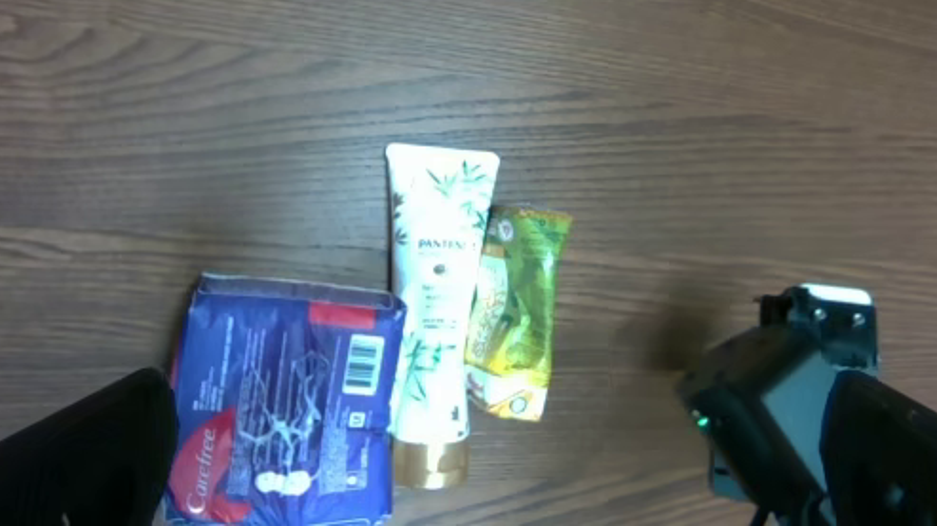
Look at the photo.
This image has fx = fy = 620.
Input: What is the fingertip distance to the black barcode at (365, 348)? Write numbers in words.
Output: Two hundred seventy-one millimetres
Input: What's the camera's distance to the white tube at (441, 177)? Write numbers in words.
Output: Four hundred twelve millimetres
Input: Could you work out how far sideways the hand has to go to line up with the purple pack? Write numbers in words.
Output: Left by one hundred eleven millimetres
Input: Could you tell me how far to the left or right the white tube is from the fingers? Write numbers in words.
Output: Left by thirty-two millimetres
